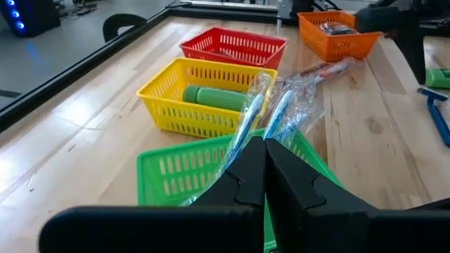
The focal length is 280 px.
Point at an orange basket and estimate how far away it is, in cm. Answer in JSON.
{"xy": [333, 46], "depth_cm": 53.5}
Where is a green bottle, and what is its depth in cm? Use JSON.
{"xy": [444, 79], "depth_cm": 45.3}
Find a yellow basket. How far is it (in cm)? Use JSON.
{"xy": [196, 120], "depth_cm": 33.9}
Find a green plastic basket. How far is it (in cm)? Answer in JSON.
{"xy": [178, 167], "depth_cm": 26.4}
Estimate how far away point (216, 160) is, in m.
0.273
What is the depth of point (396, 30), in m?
0.331
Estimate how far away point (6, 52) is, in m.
2.689
